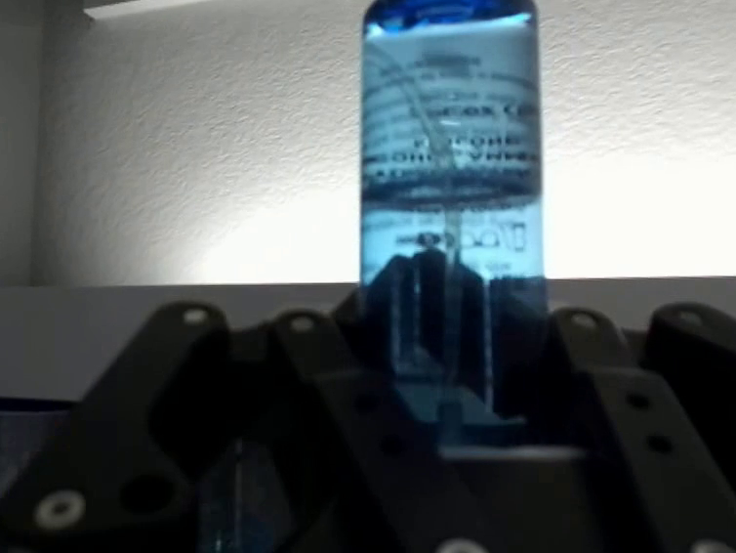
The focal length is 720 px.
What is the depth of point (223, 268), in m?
0.679
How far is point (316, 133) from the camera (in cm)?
66.8
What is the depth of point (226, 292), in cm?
33.9
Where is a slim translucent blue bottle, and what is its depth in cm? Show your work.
Position in the image: (453, 285)
Opposite edges: (361, 210), (541, 210)
Size in pixels = 541 - 361 = 180 px
Physical size ≈ 3.2 cm
Distance from the camera = focal length * physical size / size in pixels = 720 * 3.2 / 180 = 12.8 cm
